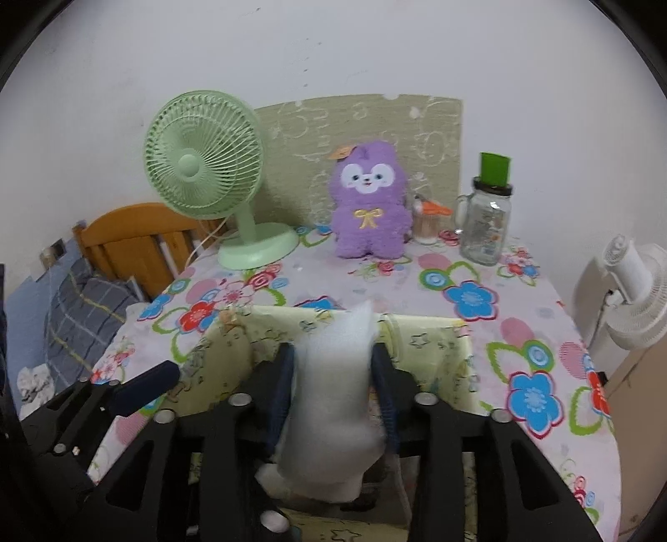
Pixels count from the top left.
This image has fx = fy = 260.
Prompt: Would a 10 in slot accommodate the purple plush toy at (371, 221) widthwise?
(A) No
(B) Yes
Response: B

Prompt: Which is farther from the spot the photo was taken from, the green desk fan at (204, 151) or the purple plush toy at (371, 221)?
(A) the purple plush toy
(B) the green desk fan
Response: A

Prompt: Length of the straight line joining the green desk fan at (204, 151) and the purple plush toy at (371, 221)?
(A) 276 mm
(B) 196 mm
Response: A

